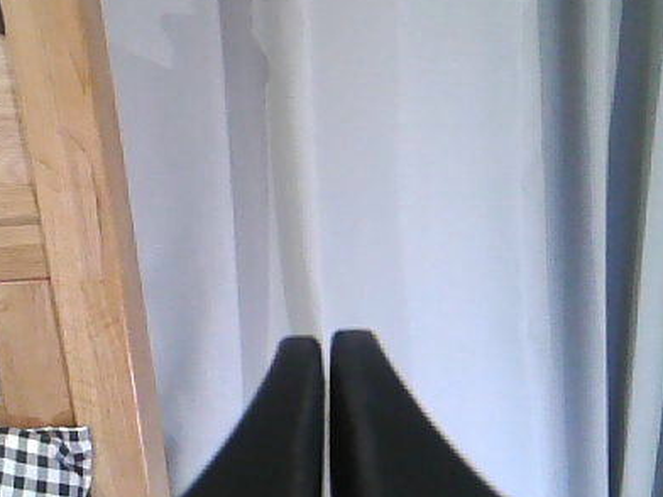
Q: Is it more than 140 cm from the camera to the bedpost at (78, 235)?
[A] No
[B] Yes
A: [A] No
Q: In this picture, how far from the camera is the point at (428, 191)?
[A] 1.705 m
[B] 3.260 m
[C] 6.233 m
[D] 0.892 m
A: [D] 0.892 m
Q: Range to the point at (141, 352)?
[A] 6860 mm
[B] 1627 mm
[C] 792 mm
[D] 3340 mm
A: [C] 792 mm
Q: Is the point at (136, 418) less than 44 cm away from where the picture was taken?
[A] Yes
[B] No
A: [B] No
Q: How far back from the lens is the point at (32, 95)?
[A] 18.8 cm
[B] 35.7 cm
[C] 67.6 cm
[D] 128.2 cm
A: [C] 67.6 cm
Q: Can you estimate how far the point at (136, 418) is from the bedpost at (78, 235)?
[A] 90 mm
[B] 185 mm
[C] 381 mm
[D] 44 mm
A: [B] 185 mm
